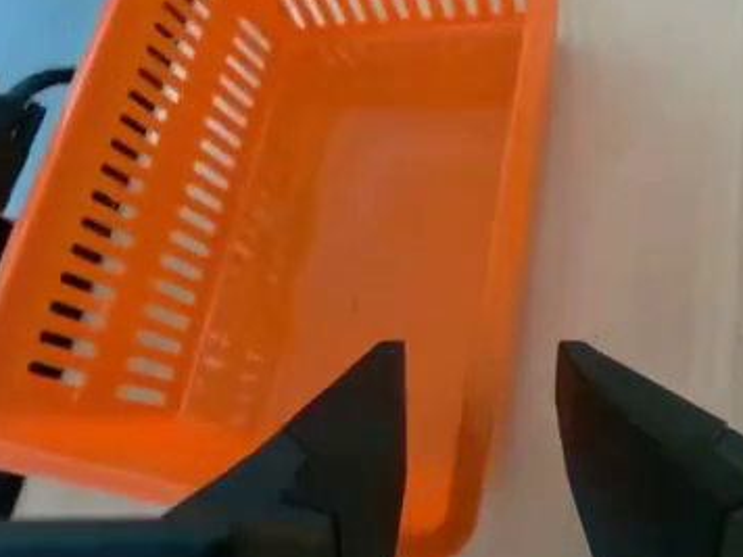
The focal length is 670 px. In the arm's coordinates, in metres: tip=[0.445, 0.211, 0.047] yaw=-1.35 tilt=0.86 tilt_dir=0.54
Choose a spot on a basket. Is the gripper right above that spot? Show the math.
Basket: pixel (282, 201)
Where the gripper would land: (487, 373)
Error right in the picture ≈ -0.073 m
Error up in the picture ≈ 0.072 m
Picture right, in the arm's axes = (cos(yaw), sin(yaw)) = (cos(-1.35), sin(-1.35)) = (0.219, -0.976)
Picture up, in the arm's axes = (-sin(yaw), cos(yaw)) = (0.976, 0.219)
Move = error right * picture right + error up * picture up = -0.073 * (0.219, -0.976) + 0.072 * (0.976, 0.219) = (0.054, 0.087) m
Goal = tip + move = (0.445, 0.211) + (0.054, 0.087) = (0.499, 0.298) m
Length of the move = sqrt(0.054^2 + 0.087^2) = 0.102 m
Lined up (within 0.02 m)? 0.102 >= 0.02, so no
